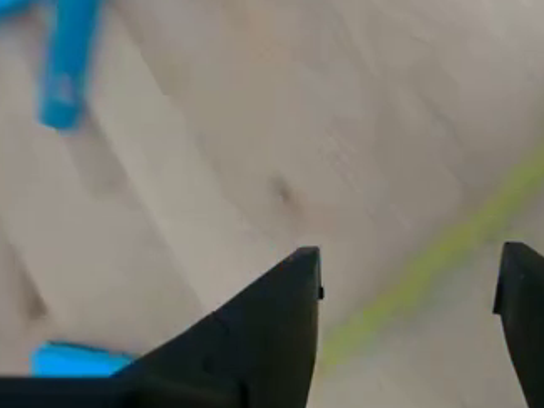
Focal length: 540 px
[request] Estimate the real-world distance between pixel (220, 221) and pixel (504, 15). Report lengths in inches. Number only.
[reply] 6.6
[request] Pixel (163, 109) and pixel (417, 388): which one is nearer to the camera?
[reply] pixel (417, 388)
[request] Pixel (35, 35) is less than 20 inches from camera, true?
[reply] yes
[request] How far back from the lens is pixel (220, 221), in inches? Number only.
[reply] 11.1
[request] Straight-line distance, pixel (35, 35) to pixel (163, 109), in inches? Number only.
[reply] 3.9
